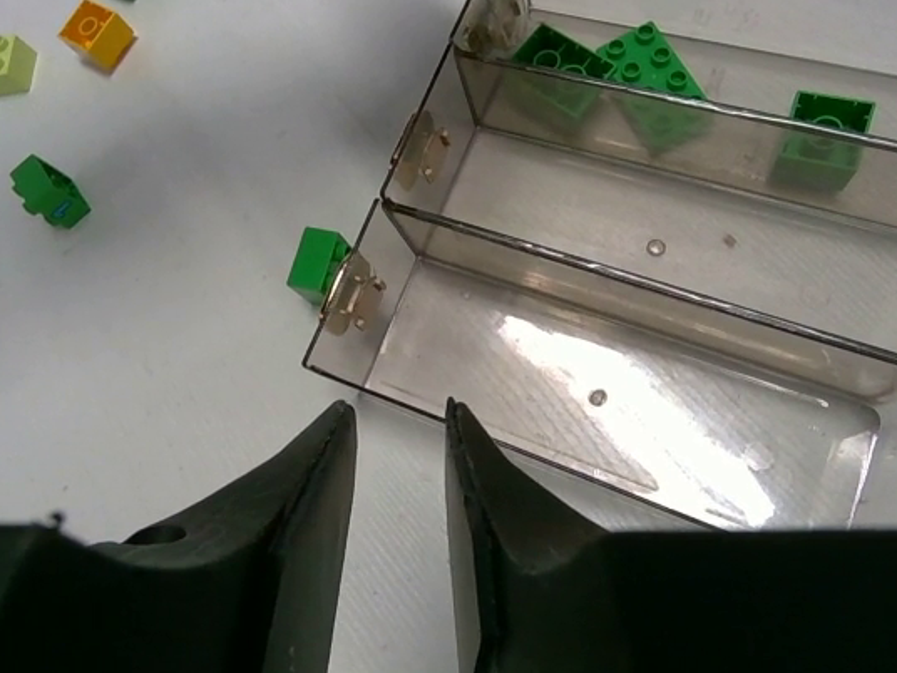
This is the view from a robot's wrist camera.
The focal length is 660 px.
For the chunky green brick @ (x=323, y=250), what's the left/right correction for the gripper (cm)?
Answer: left 4.5 cm
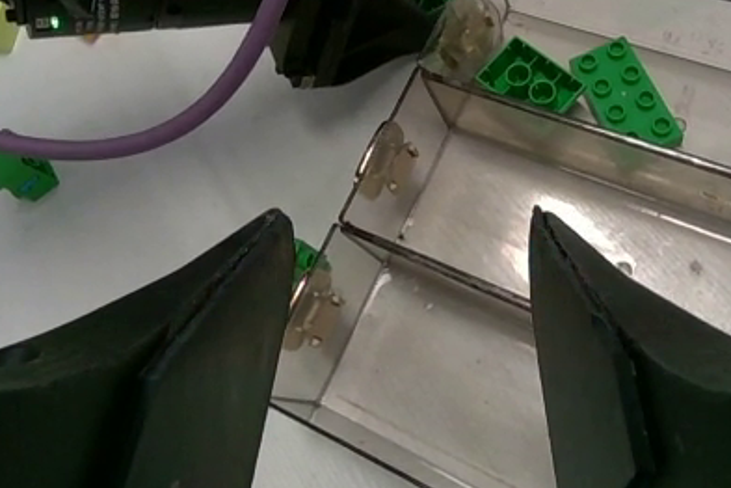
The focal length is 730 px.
For the chunky green brick @ (x=521, y=71), what's the left/right correction for the gripper (cm)?
Answer: right 4.6 cm
